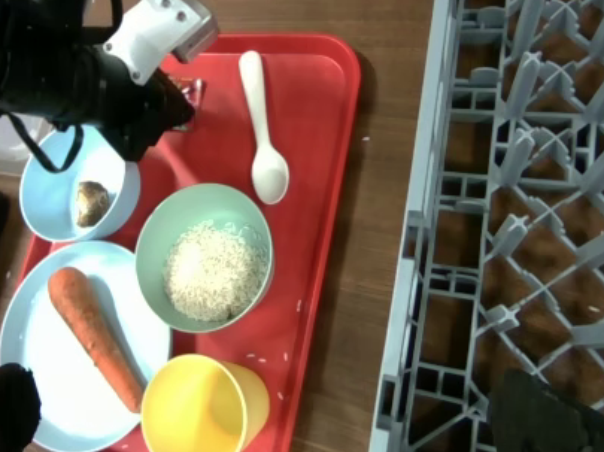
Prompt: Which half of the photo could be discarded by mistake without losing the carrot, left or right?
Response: right

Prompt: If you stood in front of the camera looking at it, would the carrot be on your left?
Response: no

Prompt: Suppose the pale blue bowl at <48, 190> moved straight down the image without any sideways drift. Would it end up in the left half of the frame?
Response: yes

